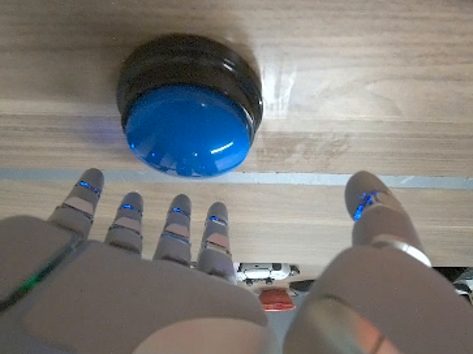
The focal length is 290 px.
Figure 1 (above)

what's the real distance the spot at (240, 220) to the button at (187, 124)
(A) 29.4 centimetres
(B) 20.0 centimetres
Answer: B
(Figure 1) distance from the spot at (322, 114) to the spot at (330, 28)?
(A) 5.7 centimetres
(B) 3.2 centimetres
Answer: A
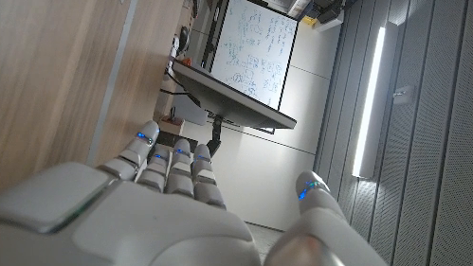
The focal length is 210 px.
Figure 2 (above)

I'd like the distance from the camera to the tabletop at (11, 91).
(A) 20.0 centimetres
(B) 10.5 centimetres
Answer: B
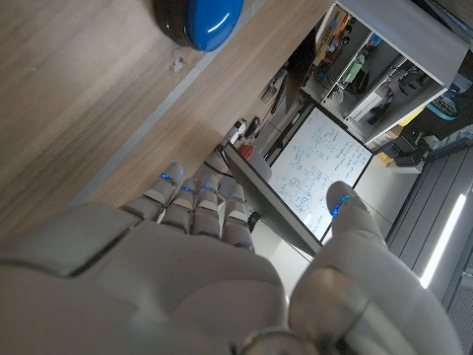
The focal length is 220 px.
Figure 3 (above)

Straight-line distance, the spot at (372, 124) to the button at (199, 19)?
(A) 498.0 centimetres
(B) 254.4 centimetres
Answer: B
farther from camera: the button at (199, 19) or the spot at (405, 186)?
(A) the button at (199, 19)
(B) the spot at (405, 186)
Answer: B
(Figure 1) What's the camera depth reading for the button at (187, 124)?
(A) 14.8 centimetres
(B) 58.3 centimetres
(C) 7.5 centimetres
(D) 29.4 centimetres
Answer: A
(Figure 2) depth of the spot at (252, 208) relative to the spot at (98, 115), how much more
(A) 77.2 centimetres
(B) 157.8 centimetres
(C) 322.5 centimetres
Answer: B
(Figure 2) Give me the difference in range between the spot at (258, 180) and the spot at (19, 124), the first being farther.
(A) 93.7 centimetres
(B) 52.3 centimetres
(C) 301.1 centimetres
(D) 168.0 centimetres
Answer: D
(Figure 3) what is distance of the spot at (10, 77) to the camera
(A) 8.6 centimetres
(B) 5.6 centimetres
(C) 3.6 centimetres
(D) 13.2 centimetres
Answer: D
